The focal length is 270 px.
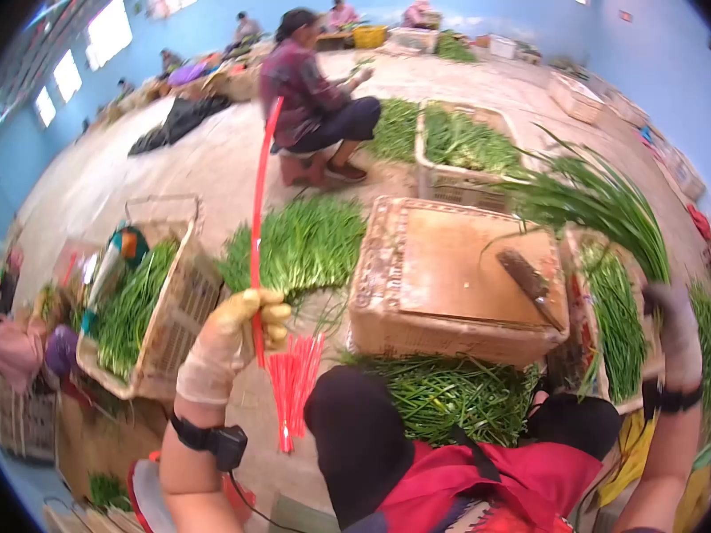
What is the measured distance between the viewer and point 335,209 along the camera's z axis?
1283 millimetres

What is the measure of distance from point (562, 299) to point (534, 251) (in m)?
0.168

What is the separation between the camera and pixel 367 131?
3.924 ft

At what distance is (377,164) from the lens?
146.2 centimetres

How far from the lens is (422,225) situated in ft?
2.402

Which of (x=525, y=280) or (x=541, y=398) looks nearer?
(x=525, y=280)

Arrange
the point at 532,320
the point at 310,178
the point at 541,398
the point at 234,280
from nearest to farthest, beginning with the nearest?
the point at 532,320
the point at 541,398
the point at 234,280
the point at 310,178

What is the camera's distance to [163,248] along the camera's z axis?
35.44 inches

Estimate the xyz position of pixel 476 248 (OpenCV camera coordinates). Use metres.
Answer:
(0.318, -0.048, 0.668)

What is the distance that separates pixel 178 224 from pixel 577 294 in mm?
1442

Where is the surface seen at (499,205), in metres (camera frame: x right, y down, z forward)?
(0.631, -0.270, 1.061)

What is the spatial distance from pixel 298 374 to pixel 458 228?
709mm

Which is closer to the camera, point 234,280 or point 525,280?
point 525,280

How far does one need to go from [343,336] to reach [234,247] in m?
0.614

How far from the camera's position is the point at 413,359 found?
78.6 centimetres

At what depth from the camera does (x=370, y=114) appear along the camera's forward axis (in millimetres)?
1120

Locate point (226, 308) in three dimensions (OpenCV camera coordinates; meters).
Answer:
(-0.154, 0.050, 0.297)

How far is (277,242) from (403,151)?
2.986 feet

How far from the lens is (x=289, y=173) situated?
1327mm

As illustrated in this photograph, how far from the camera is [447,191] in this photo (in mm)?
990

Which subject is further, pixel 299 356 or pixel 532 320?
pixel 299 356

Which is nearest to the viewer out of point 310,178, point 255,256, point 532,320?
point 255,256

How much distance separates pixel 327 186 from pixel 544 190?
115.4 cm
